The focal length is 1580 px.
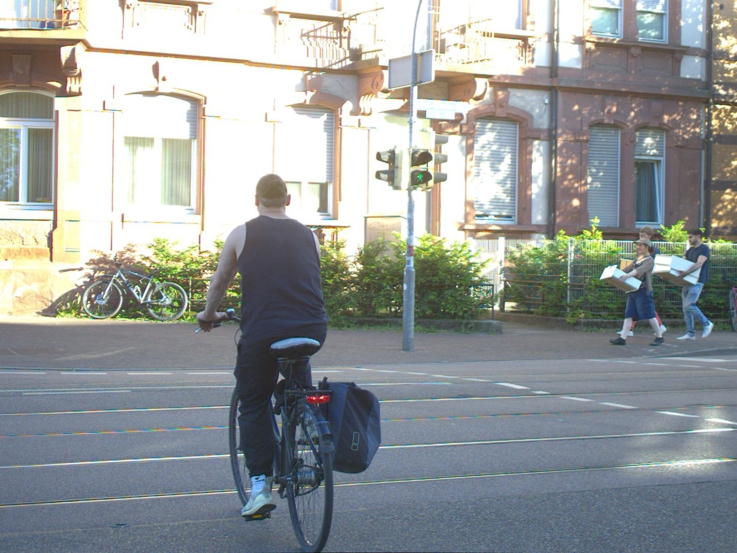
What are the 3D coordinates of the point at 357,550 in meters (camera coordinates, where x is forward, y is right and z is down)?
(7.48, -0.05, 1.29)

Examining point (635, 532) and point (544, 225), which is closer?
point (635, 532)

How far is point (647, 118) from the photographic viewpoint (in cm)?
3176

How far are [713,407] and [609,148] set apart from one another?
1694 centimetres

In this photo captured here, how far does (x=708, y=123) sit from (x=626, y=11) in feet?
9.53

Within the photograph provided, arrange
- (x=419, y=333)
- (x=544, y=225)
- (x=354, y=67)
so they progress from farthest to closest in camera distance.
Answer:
(x=544, y=225) → (x=354, y=67) → (x=419, y=333)

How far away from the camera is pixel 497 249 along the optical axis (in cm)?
2603

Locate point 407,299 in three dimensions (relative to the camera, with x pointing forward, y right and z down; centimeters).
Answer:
(2550, 63, 37)

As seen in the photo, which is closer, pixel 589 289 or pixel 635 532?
pixel 635 532

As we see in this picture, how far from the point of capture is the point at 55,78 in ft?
86.0

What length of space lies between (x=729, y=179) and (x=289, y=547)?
88.2 feet

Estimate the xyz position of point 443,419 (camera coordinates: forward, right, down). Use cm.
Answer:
(1353, 64, 122)

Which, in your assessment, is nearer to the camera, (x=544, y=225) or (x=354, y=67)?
(x=354, y=67)

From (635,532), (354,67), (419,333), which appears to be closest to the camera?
(635,532)

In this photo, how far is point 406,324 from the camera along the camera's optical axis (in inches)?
1005

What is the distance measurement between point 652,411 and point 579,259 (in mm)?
12384

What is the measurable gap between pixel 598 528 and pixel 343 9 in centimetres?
2151

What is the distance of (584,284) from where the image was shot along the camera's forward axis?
2652cm

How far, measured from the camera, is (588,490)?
9.48 metres

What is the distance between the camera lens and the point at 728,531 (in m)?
8.22

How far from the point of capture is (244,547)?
7.57m

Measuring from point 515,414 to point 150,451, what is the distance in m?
4.20

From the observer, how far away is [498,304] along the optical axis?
2574 cm
